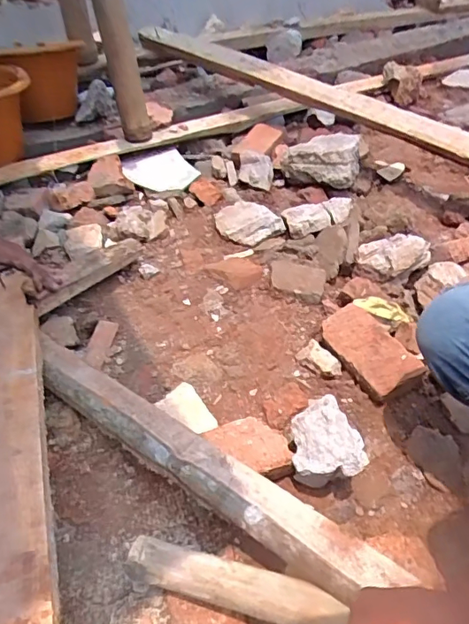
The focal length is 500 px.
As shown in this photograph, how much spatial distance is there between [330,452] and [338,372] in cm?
17.7

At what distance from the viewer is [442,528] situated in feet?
2.002

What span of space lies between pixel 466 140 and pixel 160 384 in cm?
70.7

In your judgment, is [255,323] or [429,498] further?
[255,323]

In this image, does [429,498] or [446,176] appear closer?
[429,498]

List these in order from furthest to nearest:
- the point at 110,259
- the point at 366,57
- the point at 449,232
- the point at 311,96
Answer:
the point at 366,57, the point at 311,96, the point at 449,232, the point at 110,259

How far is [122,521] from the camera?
0.647 m

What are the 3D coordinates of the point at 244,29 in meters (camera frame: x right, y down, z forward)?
(0.030, -0.843, 1.495)

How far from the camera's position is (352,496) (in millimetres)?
649

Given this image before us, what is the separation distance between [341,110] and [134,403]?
76.7 cm

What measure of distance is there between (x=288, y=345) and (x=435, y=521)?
32.4 cm

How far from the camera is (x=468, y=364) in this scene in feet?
1.711

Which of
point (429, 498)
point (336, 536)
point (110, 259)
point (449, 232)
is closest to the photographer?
point (336, 536)

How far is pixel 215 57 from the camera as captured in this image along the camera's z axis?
1277mm

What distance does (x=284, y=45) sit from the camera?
1515 mm

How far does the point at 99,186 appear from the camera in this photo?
1.070 m

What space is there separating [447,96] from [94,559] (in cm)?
140.2

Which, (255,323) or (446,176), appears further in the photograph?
(446,176)

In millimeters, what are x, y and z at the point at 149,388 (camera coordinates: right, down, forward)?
(-127, 115, 752)

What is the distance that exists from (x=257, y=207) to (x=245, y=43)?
748 millimetres

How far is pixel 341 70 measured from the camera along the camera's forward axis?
1489 mm

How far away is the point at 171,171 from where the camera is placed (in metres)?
1.136

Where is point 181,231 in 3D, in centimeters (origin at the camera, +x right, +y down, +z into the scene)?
(-10.4, -16.0, 99.3)
